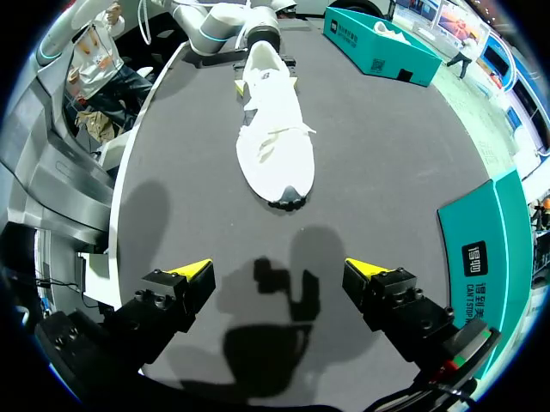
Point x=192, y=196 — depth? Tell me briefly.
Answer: Relative to the camera, point x=192, y=196 sits at a depth of 0.270 metres.
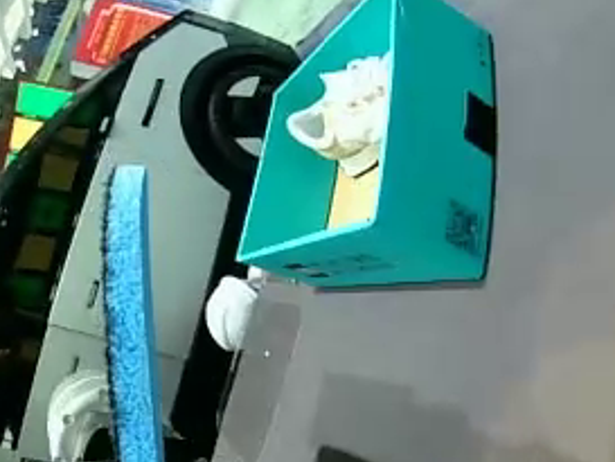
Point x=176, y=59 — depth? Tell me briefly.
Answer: Relative to the camera, point x=176, y=59 sits at a depth of 2.790 metres.
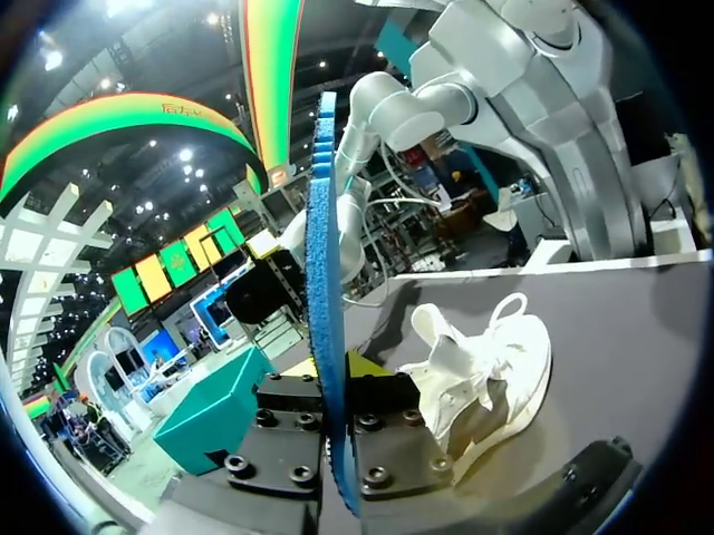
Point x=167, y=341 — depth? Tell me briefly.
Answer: Relative to the camera, point x=167, y=341 sits at a depth of 4.978 metres.
